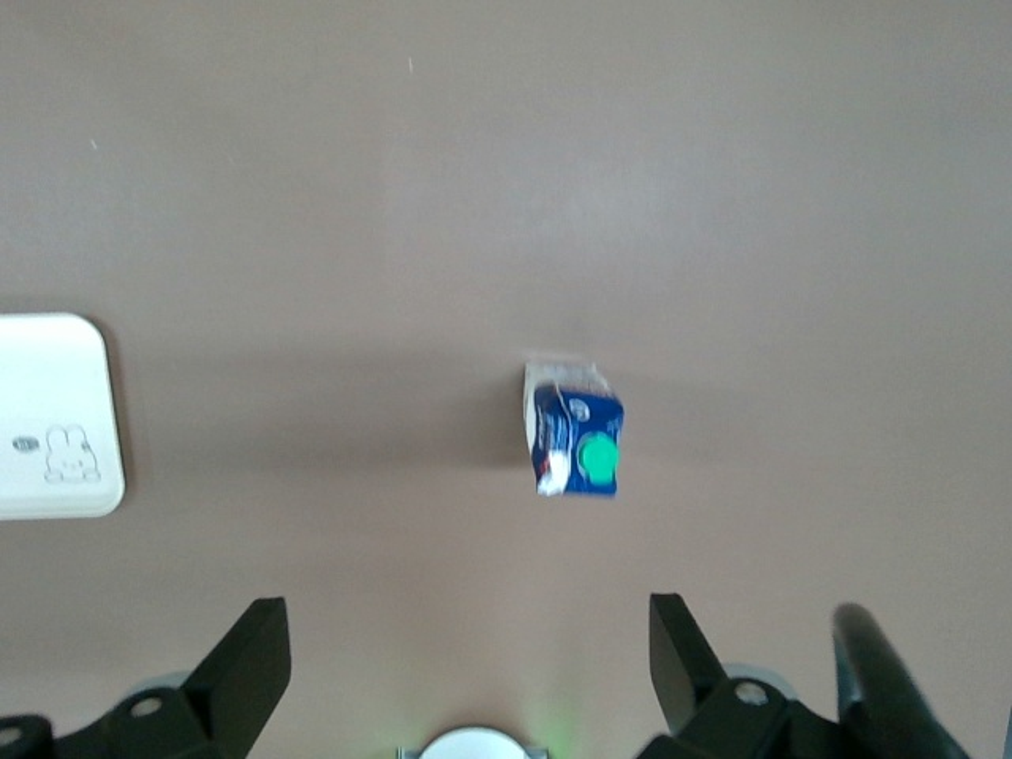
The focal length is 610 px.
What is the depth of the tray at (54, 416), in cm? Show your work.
Actual size ≈ 22.8 cm
Opposite edges: (63, 313), (63, 517)
Size in pixels = 517 - 313 = 204 px
Distance from the camera = focal length * actual size / size in pixels = 610 * 22.8 / 204 = 68.2 cm
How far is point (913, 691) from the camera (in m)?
0.156
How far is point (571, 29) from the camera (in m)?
0.596
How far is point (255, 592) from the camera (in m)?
0.704
